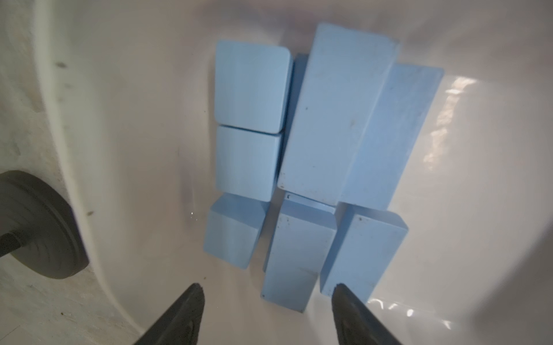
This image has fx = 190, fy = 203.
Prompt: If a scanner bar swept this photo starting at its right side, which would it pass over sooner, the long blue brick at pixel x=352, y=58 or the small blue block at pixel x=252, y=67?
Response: the long blue brick

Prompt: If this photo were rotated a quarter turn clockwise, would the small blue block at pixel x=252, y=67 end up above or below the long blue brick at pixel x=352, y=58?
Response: above

